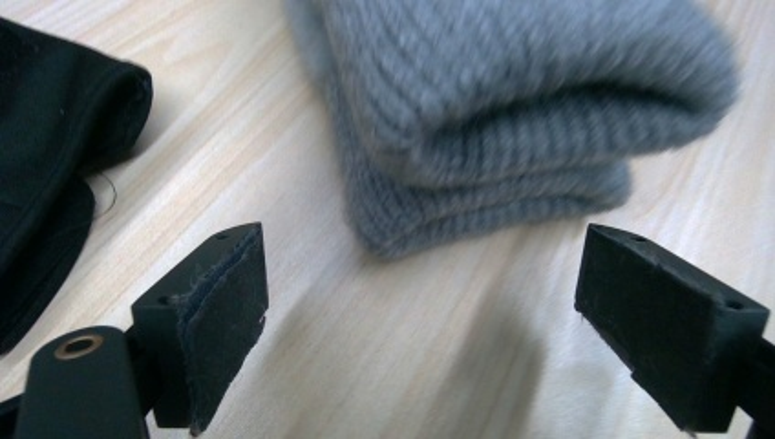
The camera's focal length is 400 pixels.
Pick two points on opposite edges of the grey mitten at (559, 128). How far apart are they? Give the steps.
Physical size ≈ 10.2 cm
Edges: (335, 128), (711, 128)
Size in pixels = 711 - 335 = 376 px
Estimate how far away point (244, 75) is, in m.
0.158
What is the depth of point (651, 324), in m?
0.069
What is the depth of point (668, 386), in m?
0.066
